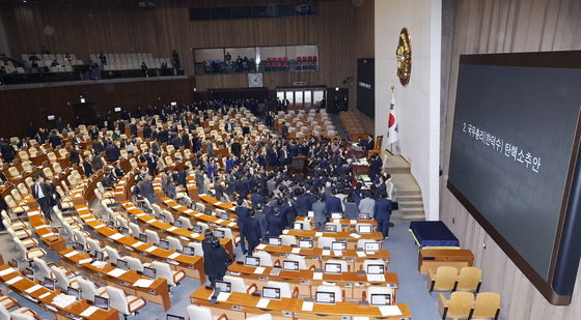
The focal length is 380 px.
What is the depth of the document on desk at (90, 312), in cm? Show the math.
Endpoints: (79, 314), (99, 308)
Real span ≈ 40.3 cm
Apparent span = √((99 - 79)² + (314 - 308)²) = 21 px
Depth = focal length × real span / apparent span = 380 × 40.3 / 21 = 729.2 cm
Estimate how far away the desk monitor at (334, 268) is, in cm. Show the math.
Endpoints: (324, 267), (342, 267)
Real span ≈ 39.1 cm
Apparent span = 342 - 324 = 18 px
Depth = focal length × real span / apparent span = 380 × 39.1 / 18 = 825.4 cm
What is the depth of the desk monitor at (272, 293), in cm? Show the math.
Endpoints: (261, 291), (280, 293)
Real span ≈ 37.2 cm
Apparent span = √((280 - 261)² + (293 - 291)²) = 19 px
Depth = focal length × real span / apparent span = 380 × 37.2 / 19 = 744.0 cm
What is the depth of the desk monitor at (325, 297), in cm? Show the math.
Endpoints: (315, 296), (335, 297)
Real span ≈ 38.1 cm
Apparent span = √((335 - 315)² + (297 - 296)²) = 20 px
Depth = focal length × real span / apparent span = 380 × 38.1 / 20 = 723.9 cm
